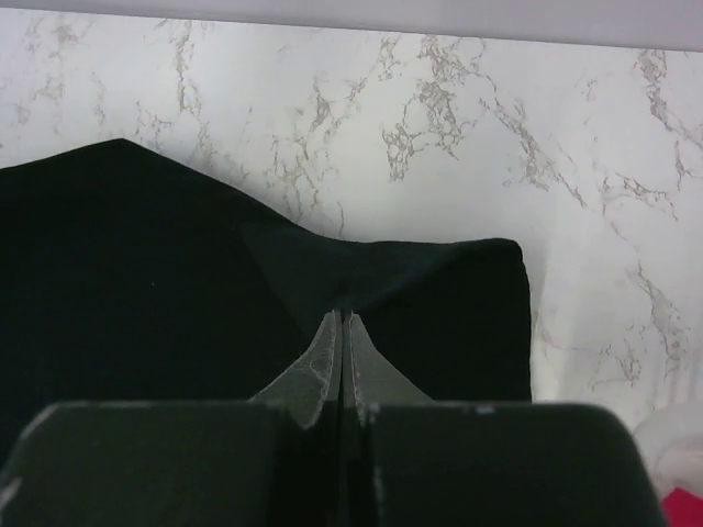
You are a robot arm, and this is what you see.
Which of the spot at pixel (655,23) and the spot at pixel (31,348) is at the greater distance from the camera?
The spot at pixel (31,348), it's more distant.
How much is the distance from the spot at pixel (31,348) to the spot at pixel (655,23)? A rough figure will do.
Around 56 centimetres.
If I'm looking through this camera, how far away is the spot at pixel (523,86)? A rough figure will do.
Approximately 34 centimetres.
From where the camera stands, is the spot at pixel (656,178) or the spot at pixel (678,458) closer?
Pretty sure it's the spot at pixel (678,458).
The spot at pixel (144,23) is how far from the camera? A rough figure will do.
That's 46 centimetres.
